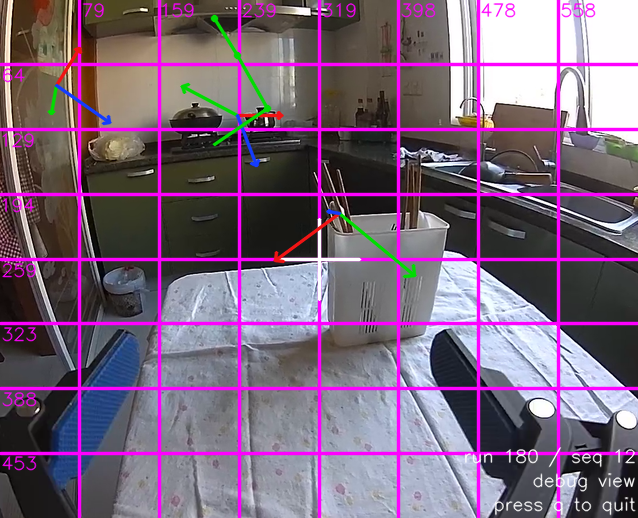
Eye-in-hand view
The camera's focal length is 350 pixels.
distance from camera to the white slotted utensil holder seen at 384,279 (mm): 411
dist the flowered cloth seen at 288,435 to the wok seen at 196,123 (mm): 1893
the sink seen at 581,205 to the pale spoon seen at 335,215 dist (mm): 1017
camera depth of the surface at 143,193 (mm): 1691
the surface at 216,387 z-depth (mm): 370
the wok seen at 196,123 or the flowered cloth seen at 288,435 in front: flowered cloth
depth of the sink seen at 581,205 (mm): 944
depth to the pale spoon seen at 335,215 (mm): 433
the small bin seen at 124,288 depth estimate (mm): 1615
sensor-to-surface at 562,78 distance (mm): 857
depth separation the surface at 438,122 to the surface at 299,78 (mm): 606
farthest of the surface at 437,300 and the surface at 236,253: surface at 236,253
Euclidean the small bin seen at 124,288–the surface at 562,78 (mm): 2108
